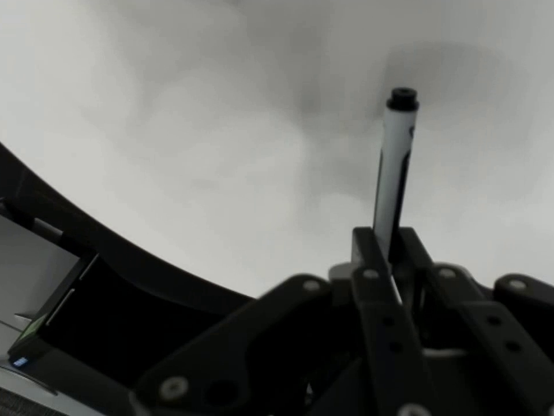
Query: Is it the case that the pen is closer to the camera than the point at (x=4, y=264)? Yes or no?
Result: Yes.
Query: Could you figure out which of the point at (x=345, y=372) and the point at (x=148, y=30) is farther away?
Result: point at (x=148, y=30)
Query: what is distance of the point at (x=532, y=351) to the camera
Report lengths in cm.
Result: 8.4
